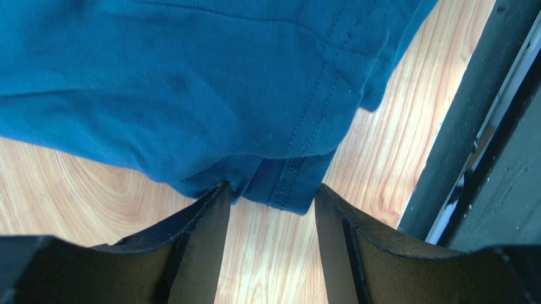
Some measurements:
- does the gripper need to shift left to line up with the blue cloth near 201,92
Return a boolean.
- true
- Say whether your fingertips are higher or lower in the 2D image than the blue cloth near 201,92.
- lower
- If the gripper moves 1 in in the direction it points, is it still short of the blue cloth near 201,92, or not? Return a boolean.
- false
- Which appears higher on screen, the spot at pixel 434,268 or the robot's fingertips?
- the robot's fingertips
